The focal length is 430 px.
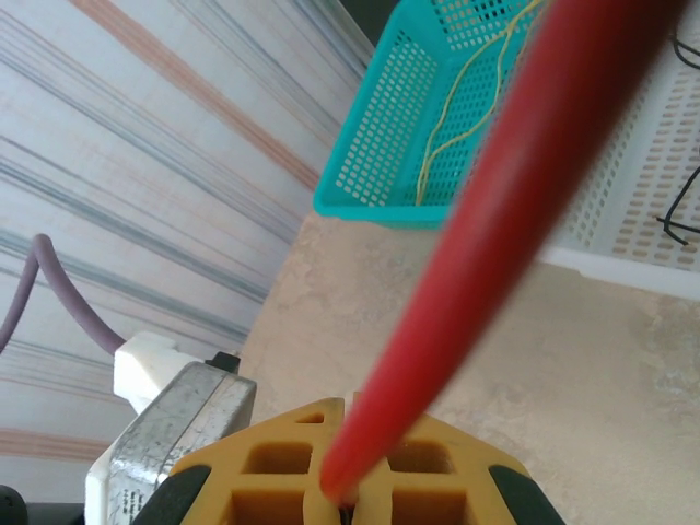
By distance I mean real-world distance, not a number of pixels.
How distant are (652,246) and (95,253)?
24.64 inches

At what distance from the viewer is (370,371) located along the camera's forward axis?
1.614ft

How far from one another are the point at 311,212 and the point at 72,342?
382mm

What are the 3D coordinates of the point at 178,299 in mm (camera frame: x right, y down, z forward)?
(-256, 60, 653)

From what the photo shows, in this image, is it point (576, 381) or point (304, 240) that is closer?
point (576, 381)

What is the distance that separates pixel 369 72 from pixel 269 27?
22.2 cm

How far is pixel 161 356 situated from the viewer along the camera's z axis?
148 millimetres

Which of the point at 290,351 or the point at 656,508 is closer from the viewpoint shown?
the point at 656,508

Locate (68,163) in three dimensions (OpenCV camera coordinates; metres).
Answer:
(-0.346, -0.119, 0.529)

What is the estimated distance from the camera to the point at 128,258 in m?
0.59

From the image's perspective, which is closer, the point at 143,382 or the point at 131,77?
the point at 143,382

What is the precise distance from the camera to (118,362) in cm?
14.7

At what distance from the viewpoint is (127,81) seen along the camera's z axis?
0.56 m

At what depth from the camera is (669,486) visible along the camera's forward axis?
299 millimetres

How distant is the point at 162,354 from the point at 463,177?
1.468 ft

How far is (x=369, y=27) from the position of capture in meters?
0.77

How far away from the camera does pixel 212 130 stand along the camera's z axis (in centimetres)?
64.5
